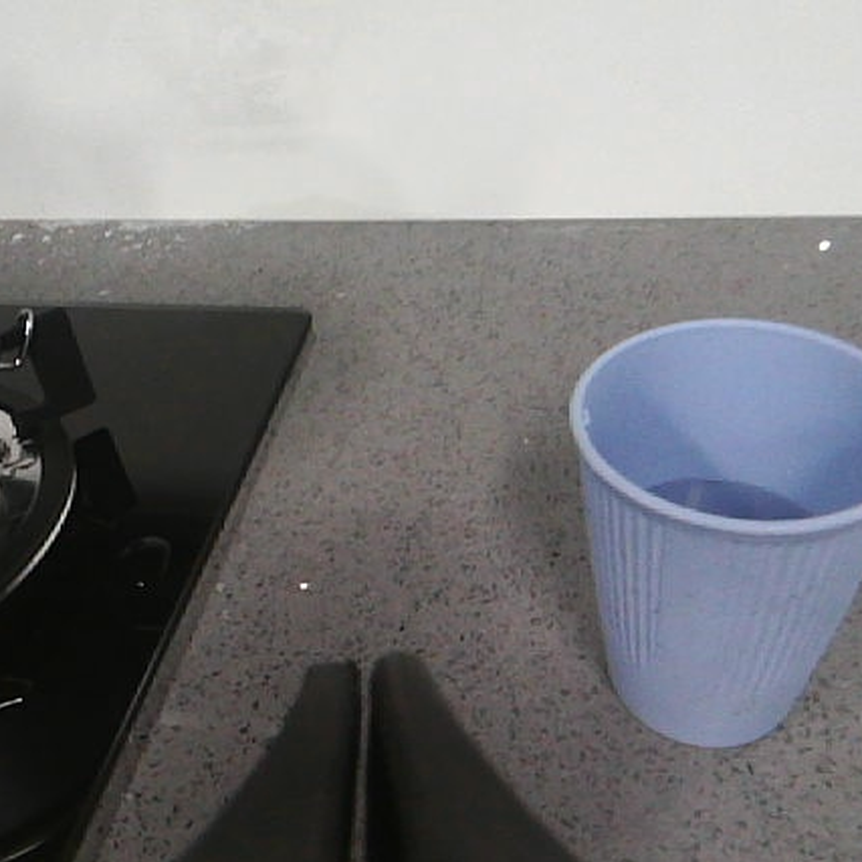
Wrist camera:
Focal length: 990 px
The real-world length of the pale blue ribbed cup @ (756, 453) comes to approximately 11.3 centimetres.
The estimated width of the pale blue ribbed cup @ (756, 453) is 7.6 centimetres.
